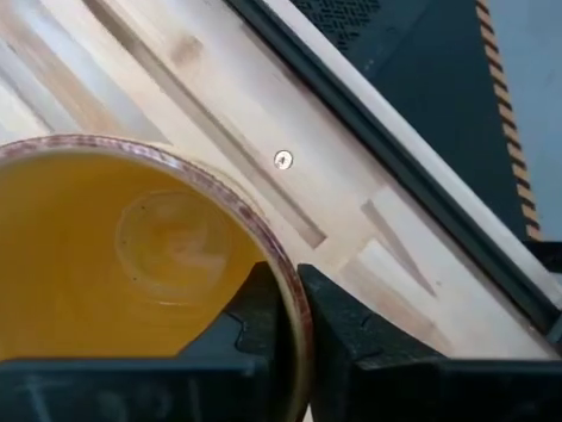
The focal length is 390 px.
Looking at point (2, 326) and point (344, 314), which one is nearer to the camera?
point (344, 314)

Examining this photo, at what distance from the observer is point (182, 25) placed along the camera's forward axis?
11.50 inches

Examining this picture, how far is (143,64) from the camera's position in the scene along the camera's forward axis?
0.282 metres

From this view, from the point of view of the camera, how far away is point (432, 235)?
305mm

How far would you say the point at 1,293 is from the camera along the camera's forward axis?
0.108 metres

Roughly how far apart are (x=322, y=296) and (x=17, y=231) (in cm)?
9.1

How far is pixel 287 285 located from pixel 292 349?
1.3 centimetres

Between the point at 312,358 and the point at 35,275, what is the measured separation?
0.312 feet

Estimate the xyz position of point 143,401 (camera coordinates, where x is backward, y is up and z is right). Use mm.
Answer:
(-33, -17, -12)

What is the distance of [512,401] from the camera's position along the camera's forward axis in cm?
3.6

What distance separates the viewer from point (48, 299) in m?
0.121

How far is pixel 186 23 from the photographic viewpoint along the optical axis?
29.3 centimetres

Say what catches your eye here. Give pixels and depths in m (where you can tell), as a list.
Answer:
- yellow-orange mug (68, 272): 0.127 m
- slats (43, 69)

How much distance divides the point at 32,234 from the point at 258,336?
0.089m

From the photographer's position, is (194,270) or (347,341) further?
(194,270)

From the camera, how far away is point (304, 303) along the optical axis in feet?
0.262

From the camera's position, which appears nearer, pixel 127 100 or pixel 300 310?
pixel 300 310

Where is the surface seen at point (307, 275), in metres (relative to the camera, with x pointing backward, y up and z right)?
(-0.095, -0.016, 0.006)
